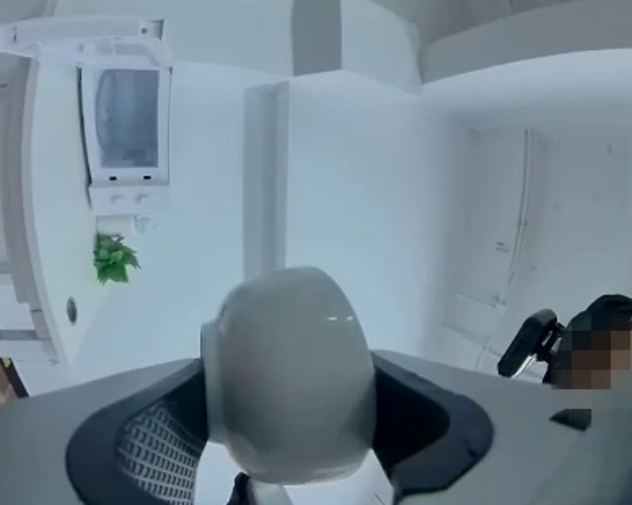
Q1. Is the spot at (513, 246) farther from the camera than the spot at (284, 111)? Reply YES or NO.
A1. YES

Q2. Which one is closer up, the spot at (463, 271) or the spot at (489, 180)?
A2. The spot at (489, 180), I think.

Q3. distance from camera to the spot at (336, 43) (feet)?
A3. 2.5 feet.

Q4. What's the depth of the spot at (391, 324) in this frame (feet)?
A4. The depth is 5.4 feet.

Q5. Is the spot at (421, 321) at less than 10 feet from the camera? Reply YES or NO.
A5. YES

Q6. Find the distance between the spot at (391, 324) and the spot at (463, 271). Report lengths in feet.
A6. 2.7 feet or so.

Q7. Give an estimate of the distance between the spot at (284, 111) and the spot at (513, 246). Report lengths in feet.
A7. Just about 5.8 feet.

